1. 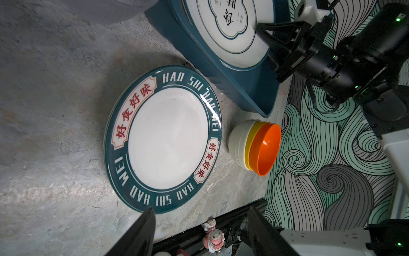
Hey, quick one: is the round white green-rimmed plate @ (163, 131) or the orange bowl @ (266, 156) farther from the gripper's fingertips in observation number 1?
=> the orange bowl
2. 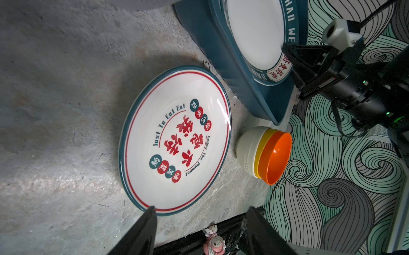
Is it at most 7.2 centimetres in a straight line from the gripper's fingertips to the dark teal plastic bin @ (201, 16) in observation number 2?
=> no
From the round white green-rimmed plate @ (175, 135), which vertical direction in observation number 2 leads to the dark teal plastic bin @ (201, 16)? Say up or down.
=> up
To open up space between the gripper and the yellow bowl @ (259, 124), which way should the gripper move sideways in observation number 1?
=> left
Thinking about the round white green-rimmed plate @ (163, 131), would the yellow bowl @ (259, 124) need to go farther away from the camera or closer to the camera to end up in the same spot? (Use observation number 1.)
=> closer
